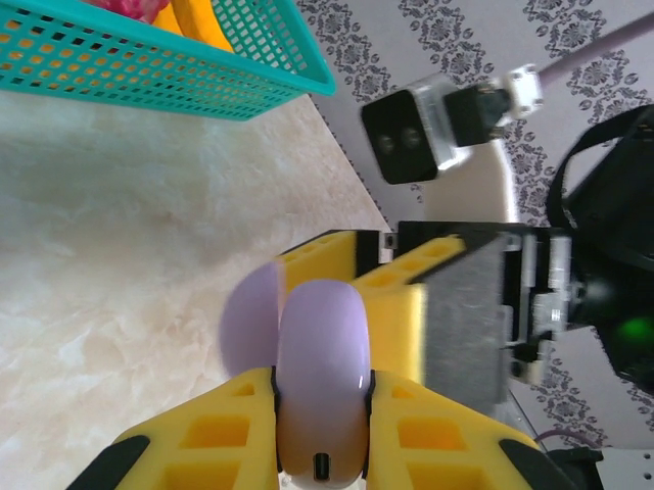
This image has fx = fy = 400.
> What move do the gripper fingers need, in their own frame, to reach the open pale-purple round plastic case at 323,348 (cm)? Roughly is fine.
Left 0 cm, then up 2 cm, then back 1 cm
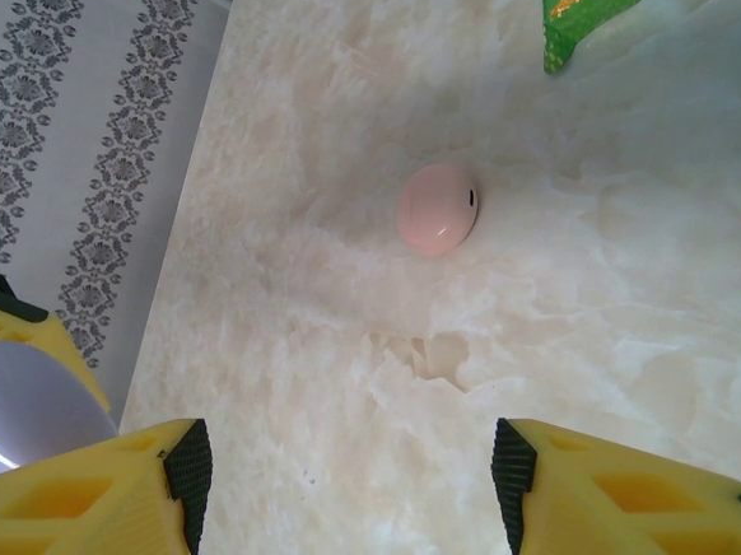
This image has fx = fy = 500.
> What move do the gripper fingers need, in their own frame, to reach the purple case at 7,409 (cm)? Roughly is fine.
Left 6 cm, then up 1 cm, then forward 0 cm
